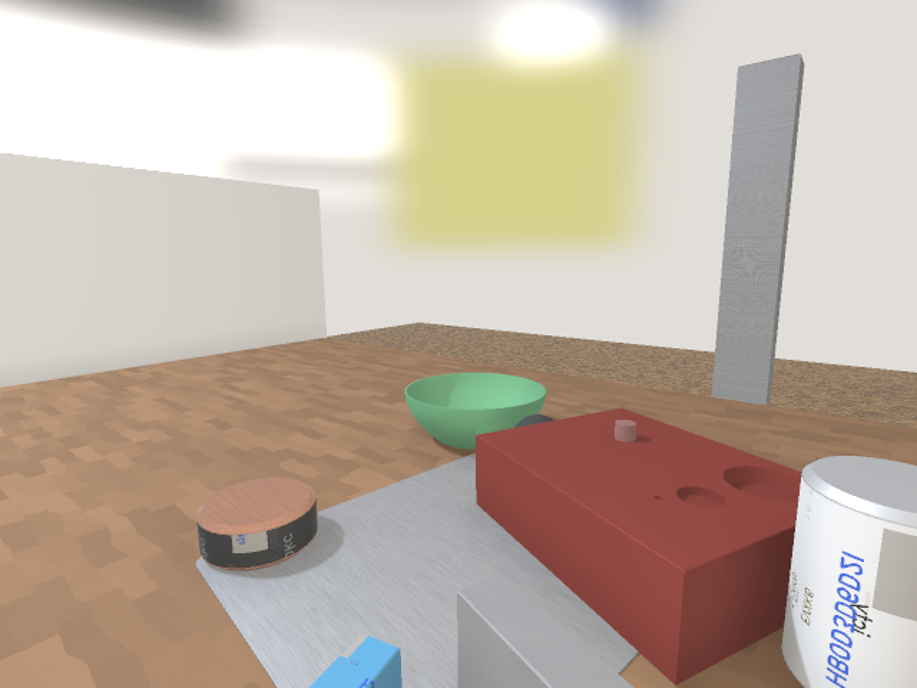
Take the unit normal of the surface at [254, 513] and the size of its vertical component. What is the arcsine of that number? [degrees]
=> 90
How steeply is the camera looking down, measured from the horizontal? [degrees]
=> 10
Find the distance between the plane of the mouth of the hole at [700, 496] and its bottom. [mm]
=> 6
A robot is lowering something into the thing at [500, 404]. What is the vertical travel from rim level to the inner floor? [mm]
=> 57
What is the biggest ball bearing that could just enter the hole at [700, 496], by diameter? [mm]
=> 29
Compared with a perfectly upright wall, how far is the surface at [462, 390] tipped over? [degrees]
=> 27
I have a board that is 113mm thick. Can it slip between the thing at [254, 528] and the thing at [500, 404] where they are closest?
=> Yes
